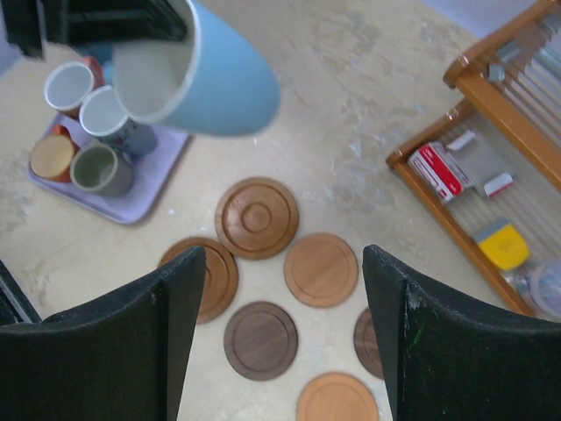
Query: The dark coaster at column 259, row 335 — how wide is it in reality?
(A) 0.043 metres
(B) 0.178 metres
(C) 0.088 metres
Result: C
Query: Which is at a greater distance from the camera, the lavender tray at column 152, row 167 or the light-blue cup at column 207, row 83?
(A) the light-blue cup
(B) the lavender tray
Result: B
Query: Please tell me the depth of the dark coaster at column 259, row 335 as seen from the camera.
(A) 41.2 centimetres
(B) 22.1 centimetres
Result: A
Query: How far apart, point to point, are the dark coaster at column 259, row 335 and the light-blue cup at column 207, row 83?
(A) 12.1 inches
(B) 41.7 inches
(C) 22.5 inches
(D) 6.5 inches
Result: A
